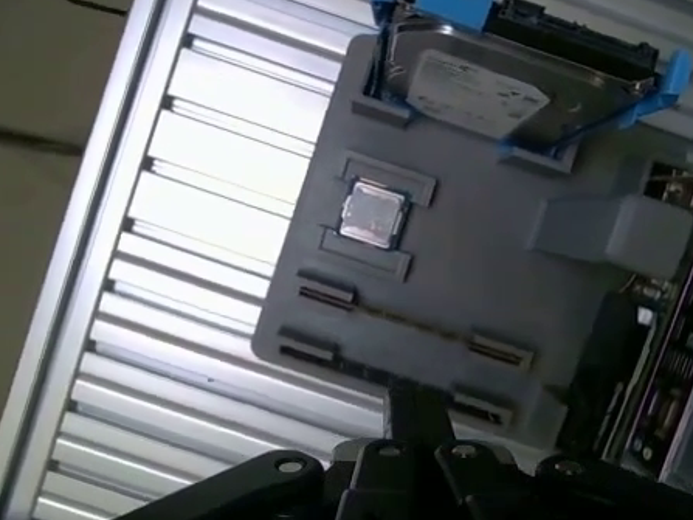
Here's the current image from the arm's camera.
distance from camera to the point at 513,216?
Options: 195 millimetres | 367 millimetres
367 millimetres
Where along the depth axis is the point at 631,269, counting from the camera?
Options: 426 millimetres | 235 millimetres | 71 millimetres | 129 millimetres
235 millimetres
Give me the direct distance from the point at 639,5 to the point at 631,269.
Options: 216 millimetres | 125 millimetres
216 millimetres
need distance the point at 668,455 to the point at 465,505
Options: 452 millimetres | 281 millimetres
281 millimetres
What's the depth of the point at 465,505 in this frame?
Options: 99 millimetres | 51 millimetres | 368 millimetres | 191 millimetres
99 millimetres
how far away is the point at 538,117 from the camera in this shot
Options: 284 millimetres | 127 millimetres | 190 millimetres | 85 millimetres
284 millimetres
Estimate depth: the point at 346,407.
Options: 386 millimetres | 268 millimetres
386 millimetres
